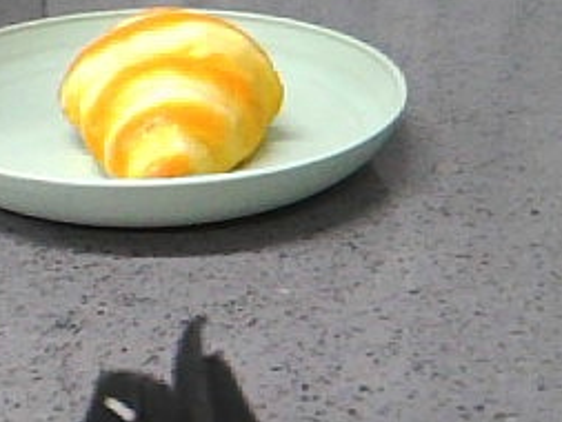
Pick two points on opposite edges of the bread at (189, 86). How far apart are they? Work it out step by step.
Physical size ≈ 7.4 cm
Opposite edges: (92, 151), (256, 42)
Apparent size = sqrt((256 - 92)^2 + (151 - 42)^2) = 197 px
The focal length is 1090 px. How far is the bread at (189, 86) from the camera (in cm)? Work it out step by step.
Depth = focal length * physical size / apparent size = 1090 * 7.4 / 197 = 40.9 cm
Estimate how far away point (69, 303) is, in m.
0.326
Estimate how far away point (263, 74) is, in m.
0.404
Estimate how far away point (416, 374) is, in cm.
28.7
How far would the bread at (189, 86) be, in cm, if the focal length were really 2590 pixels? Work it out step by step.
Depth = focal length * physical size / apparent size = 2590 * 7.4 / 197 = 97.3 cm
